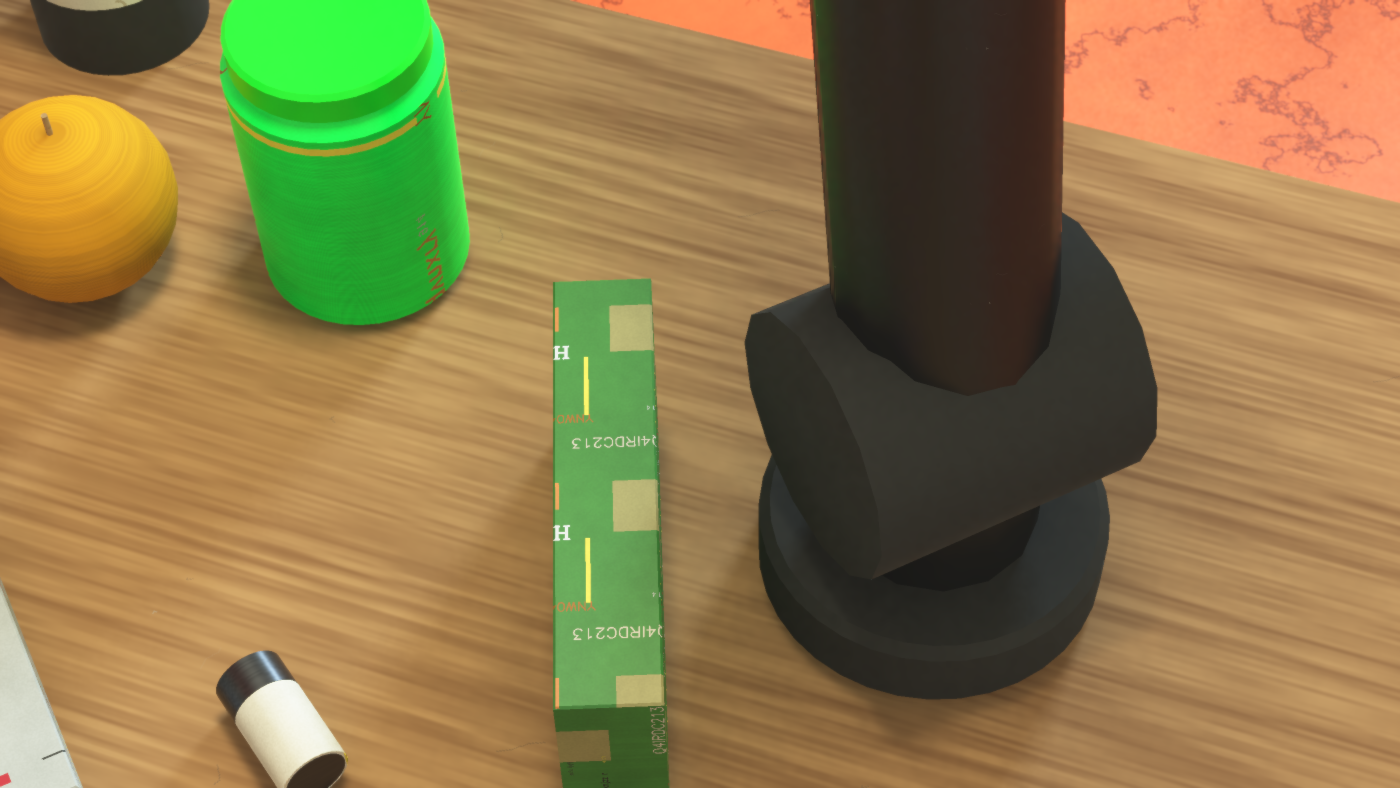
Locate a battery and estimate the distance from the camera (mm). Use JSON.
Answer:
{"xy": [280, 723], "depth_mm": 858}

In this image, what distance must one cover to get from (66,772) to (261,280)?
0.821ft

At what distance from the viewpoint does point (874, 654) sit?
869 mm

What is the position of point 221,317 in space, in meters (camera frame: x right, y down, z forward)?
(-0.195, -0.031, 1.000)

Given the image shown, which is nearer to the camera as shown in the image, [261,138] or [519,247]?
[261,138]

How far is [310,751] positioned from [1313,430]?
15.94 inches

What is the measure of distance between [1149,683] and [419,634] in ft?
0.88

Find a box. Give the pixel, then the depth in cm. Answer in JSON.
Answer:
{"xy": [607, 539], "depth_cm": 82.6}

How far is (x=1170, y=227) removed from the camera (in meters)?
1.02

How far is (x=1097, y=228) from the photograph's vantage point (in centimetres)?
102.1

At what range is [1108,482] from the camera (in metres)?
0.94

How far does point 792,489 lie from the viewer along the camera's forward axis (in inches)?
34.17

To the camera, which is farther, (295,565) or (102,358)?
(102,358)

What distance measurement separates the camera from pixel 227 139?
1.06 metres

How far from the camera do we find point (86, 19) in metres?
1.05

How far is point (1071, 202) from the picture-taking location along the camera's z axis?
1.03 metres

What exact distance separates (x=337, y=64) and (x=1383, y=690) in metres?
0.44

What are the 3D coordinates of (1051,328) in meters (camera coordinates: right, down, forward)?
(0.115, -0.021, 0.800)

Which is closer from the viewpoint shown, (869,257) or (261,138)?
(869,257)
